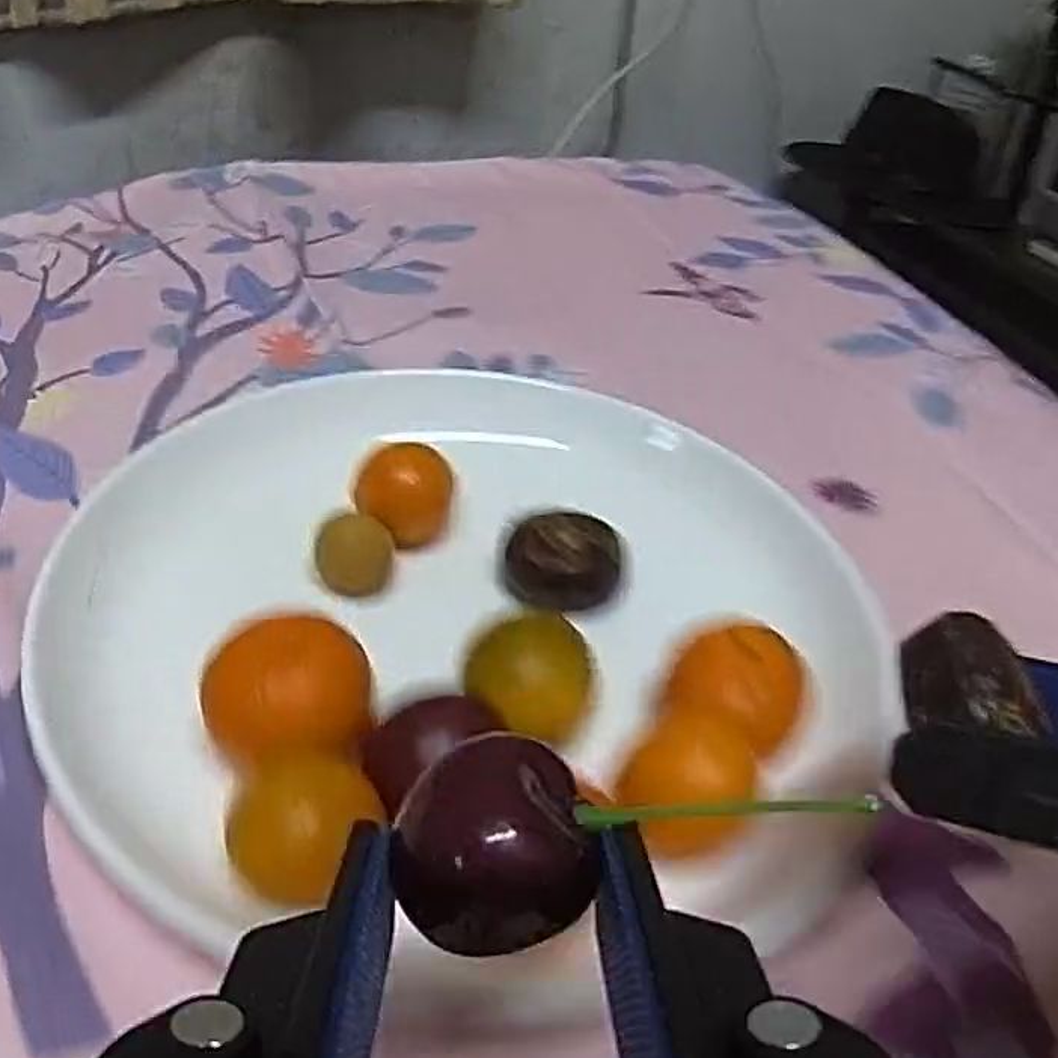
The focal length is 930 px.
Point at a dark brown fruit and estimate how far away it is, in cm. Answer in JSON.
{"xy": [564, 558], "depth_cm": 29.1}
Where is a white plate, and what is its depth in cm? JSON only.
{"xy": [140, 594], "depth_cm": 27.2}
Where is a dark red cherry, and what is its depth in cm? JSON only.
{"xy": [493, 864], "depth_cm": 11.8}
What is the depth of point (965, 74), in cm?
109.9
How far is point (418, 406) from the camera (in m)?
0.350
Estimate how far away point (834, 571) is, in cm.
29.3
